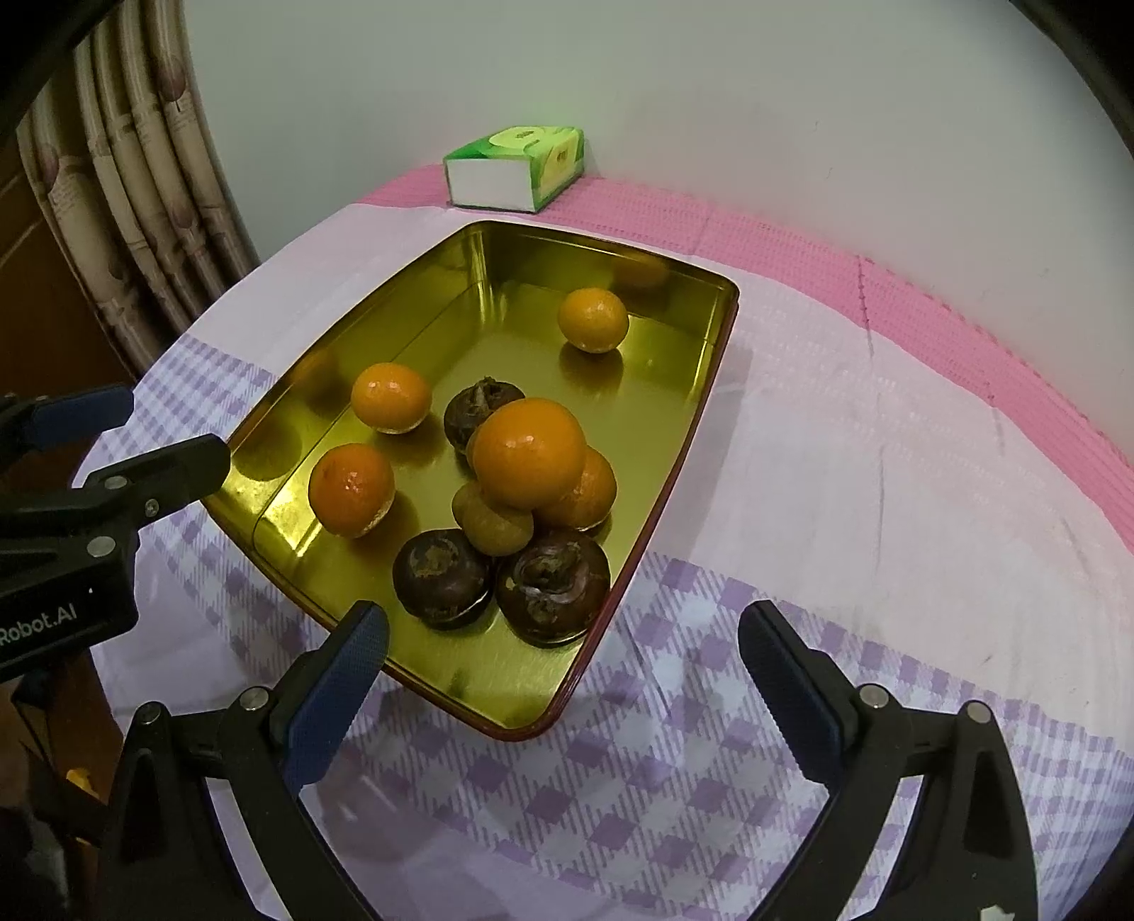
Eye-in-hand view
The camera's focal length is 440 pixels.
1. in the image, relative to the small orange located at (592, 314), is the cloth located at (872, 477) left or right?
right
2. Is the width of the small orange located at (592, 314) small enough for fingers that open to 70 millimetres? Reply YES or NO.
YES.
3. what's the camera-frame offset from the small orange located at (592, 314) to the gold metal tray located at (470, 312) (left/right, up/down, forward/back)? Report lengths in millimeters. Use signs: + is right and up and forward.
[-76, 22, 46]
4. When the small orange located at (592, 314) is moved to the cloth located at (872, 477), is the motion up or down in the image?
down
